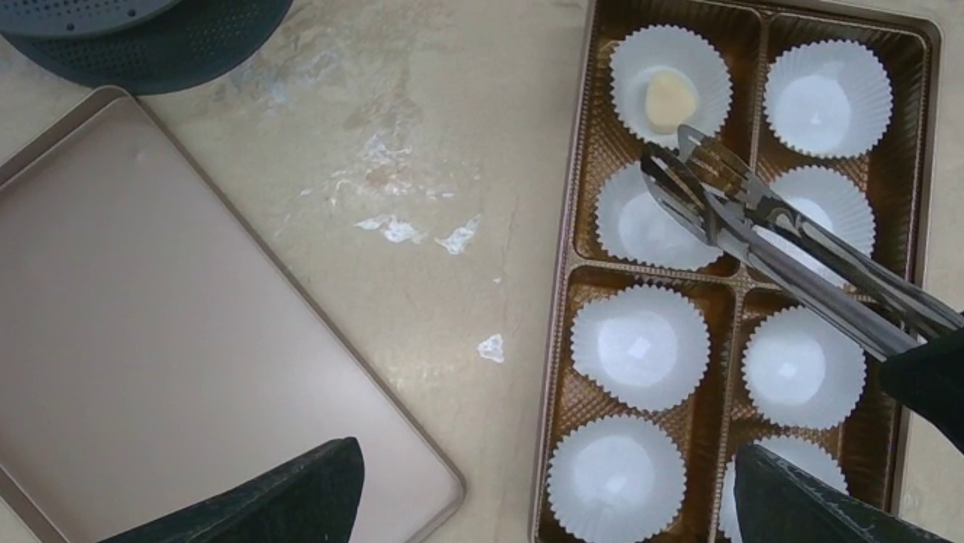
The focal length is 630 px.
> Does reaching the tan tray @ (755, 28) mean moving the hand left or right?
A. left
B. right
B
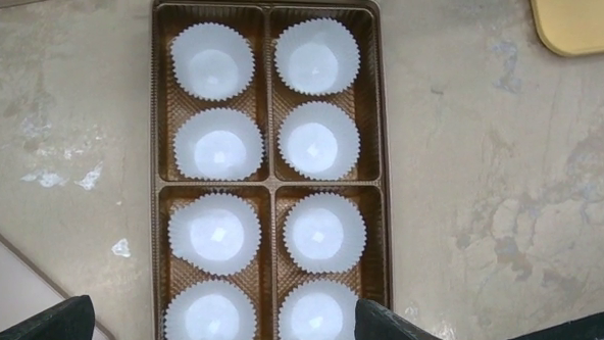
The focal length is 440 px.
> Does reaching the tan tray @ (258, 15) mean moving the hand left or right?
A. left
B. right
B
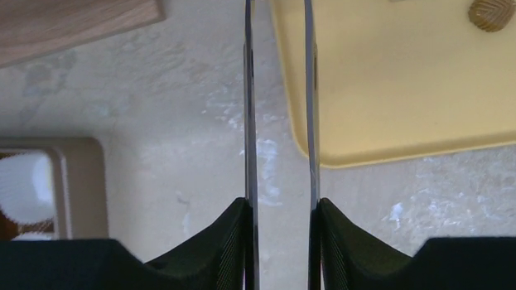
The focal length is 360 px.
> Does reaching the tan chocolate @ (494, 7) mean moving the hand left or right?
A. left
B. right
B
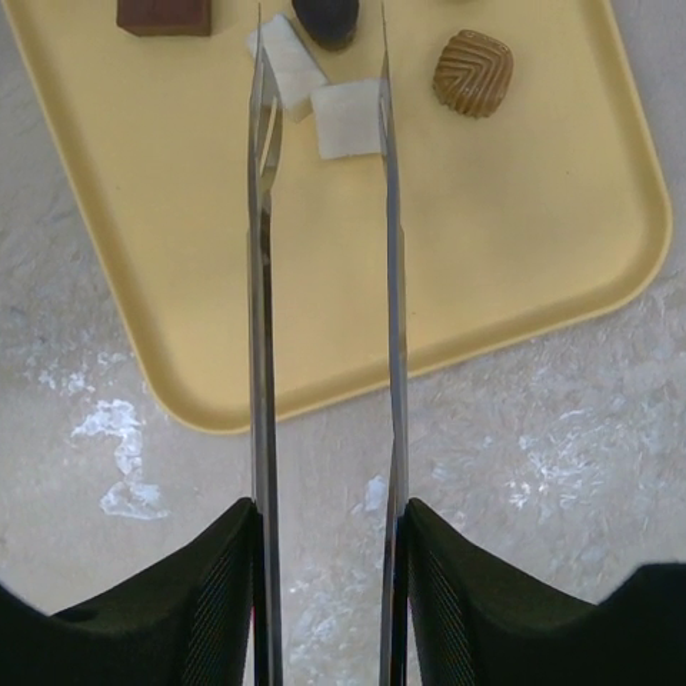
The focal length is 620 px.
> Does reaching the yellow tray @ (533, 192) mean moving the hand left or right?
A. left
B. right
B
